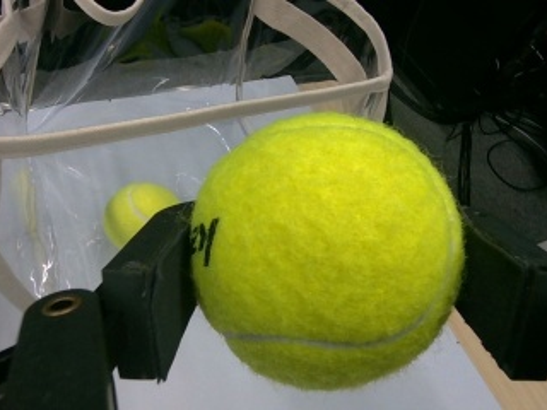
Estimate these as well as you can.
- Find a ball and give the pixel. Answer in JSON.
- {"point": [329, 248]}
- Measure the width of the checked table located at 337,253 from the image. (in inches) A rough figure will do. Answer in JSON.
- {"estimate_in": null}
